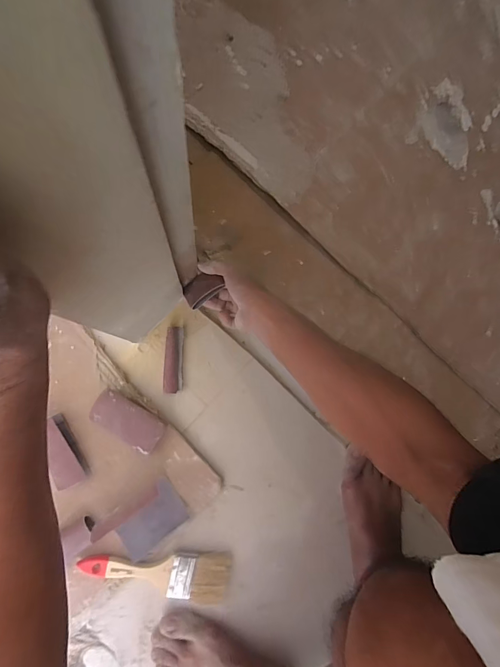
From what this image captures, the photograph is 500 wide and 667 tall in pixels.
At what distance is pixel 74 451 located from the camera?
0.469 meters

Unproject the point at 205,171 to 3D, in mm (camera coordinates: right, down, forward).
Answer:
(-72, -265, 552)

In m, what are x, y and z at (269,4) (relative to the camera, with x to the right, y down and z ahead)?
(0.035, -0.584, 0.597)

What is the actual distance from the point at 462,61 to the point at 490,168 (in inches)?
8.08

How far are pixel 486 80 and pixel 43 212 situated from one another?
837mm

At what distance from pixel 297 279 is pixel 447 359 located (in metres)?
0.293

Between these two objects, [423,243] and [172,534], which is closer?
[172,534]

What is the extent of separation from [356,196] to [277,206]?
14.0 cm

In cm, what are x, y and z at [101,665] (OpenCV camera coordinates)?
(-20.5, 45.8, 46.6)

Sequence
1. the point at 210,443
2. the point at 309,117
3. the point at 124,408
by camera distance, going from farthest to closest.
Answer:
the point at 309,117 → the point at 210,443 → the point at 124,408

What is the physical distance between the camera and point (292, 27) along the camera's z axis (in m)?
0.602

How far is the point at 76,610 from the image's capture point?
0.466 meters

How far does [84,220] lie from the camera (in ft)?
0.540

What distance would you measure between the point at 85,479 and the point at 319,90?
72.8cm

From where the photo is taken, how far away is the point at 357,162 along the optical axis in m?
0.578

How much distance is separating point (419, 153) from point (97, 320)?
0.612m

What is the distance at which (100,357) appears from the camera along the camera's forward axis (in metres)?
0.498

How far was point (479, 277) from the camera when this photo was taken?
595mm

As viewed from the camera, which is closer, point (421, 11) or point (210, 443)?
point (210, 443)

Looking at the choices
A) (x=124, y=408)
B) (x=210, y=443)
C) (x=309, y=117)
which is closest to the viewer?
(x=124, y=408)

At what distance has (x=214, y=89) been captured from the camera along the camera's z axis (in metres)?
0.561

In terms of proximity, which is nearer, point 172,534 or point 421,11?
point 172,534

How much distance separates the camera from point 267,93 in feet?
1.883
